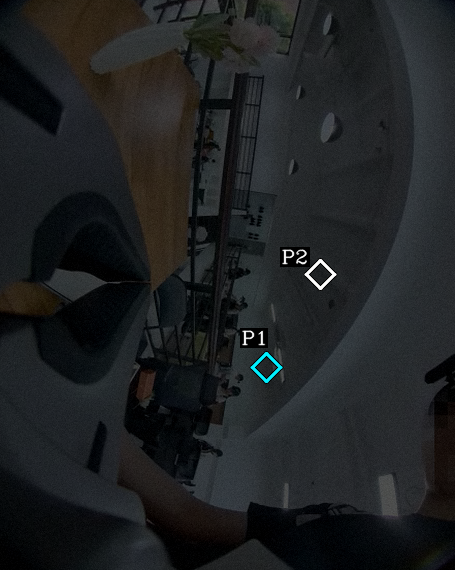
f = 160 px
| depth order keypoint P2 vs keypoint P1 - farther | Keypoint P1 |
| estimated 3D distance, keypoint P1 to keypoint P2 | 431cm |
